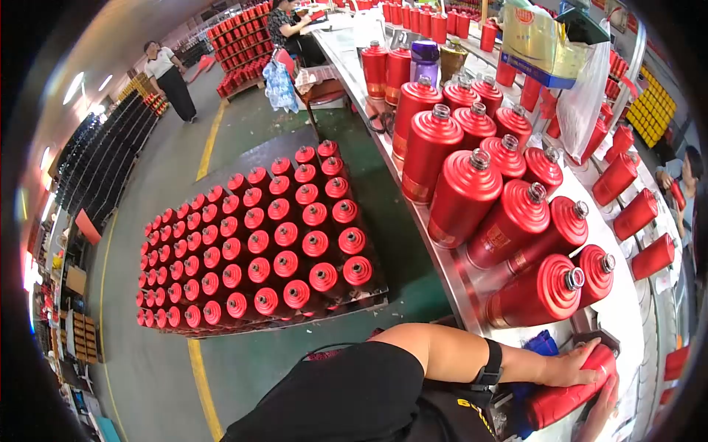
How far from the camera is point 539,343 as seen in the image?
28.1 cm

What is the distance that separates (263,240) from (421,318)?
2.423 ft

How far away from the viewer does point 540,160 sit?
270 millimetres

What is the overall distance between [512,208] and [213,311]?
788 mm

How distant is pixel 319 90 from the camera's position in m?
1.119

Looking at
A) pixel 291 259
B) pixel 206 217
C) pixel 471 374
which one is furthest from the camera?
pixel 206 217

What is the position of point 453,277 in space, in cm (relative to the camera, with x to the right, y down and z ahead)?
(15.3, 7.8, 37.0)

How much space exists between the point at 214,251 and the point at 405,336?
70.0 centimetres

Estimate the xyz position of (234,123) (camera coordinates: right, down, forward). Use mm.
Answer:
(-1229, -1030, 1696)

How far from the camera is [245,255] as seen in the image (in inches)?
46.91

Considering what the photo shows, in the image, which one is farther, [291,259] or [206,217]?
[206,217]

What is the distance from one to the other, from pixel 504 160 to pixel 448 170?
4.23 inches

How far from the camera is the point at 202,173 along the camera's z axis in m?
1.476

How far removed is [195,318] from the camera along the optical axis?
1.837 ft

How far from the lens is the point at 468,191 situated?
25.9cm

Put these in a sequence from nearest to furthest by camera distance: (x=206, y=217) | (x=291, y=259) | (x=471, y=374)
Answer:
1. (x=471, y=374)
2. (x=291, y=259)
3. (x=206, y=217)

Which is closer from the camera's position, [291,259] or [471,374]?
[471,374]

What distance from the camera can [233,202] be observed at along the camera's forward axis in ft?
2.460

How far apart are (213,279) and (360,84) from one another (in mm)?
843

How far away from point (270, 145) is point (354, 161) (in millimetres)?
617

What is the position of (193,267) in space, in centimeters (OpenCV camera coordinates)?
(-61.4, 12.5, 63.3)

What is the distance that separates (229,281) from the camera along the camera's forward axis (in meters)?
0.612
